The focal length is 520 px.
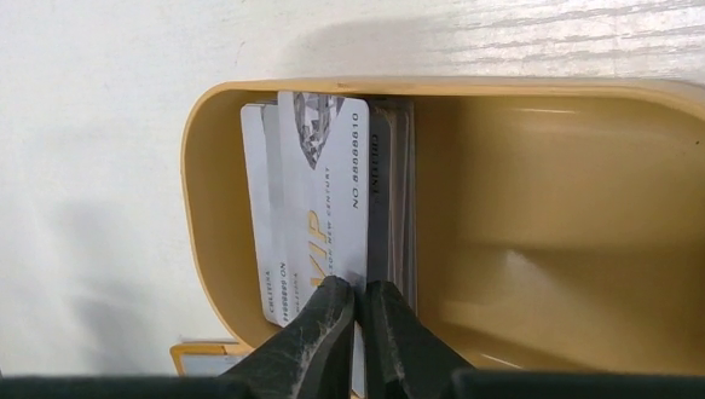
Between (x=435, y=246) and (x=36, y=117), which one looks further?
(x=36, y=117)

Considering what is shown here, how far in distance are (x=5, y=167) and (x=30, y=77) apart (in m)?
0.118

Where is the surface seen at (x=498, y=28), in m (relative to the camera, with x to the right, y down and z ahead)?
(0.043, -0.050, 0.154)

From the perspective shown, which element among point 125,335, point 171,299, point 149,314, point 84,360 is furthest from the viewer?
point 84,360

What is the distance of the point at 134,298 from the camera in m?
0.350

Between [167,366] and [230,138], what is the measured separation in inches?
8.44

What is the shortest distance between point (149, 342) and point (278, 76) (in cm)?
22.8

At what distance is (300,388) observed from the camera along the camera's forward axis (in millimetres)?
71

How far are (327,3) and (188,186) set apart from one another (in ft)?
0.278

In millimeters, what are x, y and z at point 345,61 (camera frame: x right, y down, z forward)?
(-2, -50, 193)

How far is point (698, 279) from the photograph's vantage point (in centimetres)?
13.1

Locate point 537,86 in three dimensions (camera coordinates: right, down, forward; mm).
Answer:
(48, -29, 136)

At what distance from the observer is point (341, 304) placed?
121 mm

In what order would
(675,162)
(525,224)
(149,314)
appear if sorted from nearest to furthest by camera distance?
(675,162) < (525,224) < (149,314)

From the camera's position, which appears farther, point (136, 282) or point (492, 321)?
point (136, 282)

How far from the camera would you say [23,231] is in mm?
460

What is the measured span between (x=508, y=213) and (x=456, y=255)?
0.025 metres

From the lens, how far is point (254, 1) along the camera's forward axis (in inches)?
8.52

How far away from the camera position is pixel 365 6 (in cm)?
18.3

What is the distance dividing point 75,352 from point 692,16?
0.492 m

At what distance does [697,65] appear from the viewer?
0.409 feet

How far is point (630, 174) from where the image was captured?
137mm

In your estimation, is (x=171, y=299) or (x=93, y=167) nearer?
(x=171, y=299)
